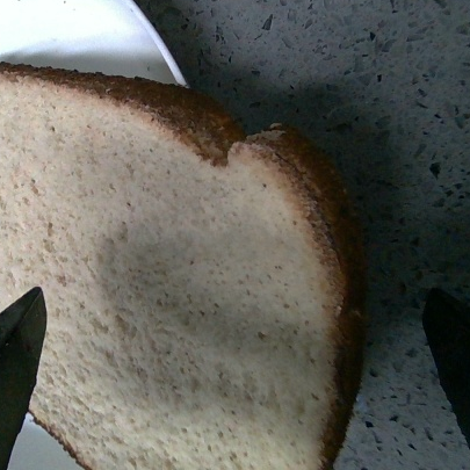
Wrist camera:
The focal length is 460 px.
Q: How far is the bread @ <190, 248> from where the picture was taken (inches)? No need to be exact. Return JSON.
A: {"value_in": 4}
